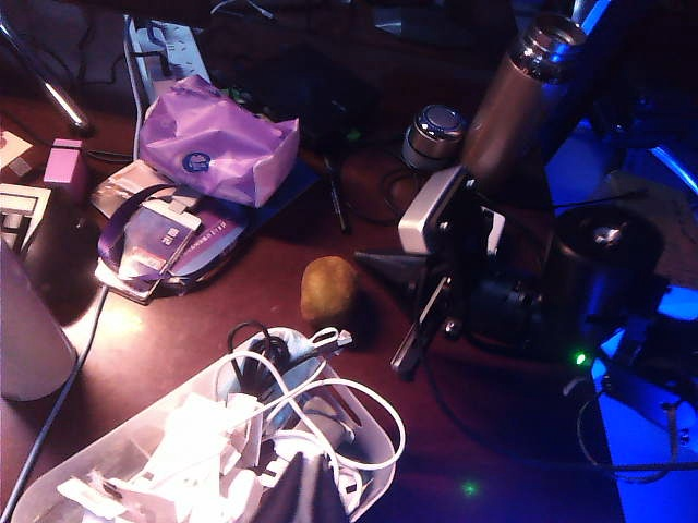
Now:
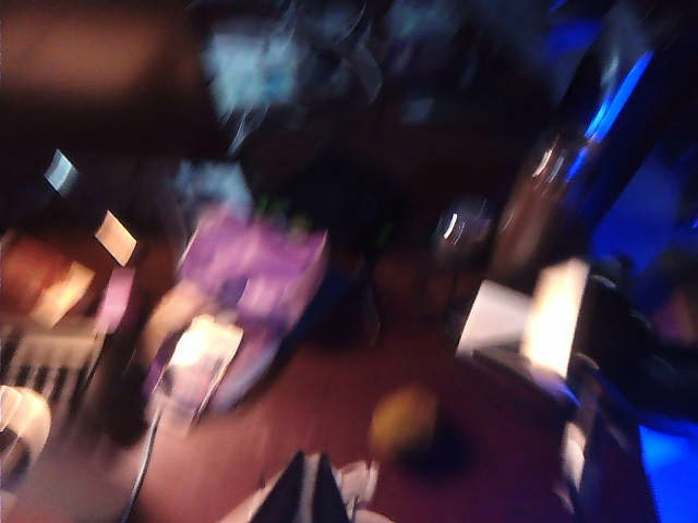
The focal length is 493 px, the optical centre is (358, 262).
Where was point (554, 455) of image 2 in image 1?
hidden
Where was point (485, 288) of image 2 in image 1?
hidden
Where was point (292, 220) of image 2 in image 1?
[258, 112]
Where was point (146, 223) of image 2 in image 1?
[96, 99]
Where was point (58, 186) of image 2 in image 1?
out of view
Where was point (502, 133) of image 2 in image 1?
[468, 60]
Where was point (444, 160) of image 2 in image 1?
[412, 78]
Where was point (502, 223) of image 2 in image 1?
[472, 128]
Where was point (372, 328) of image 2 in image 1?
[337, 224]
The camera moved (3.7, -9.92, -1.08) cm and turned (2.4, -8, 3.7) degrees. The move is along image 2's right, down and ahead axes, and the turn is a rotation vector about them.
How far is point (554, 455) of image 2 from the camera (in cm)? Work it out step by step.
In image 1: hidden, so can't triangulate
Estimated depth ≈ 50.6 cm
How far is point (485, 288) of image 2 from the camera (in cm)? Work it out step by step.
In image 1: hidden, so can't triangulate
Estimated depth ≈ 58.8 cm
